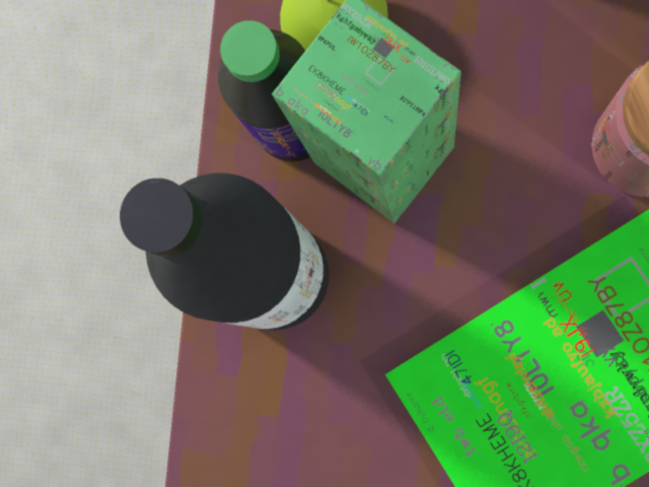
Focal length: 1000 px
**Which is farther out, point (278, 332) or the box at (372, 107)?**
Point (278, 332).

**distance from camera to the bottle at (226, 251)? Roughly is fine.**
460 mm.

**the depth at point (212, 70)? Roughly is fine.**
716 mm.

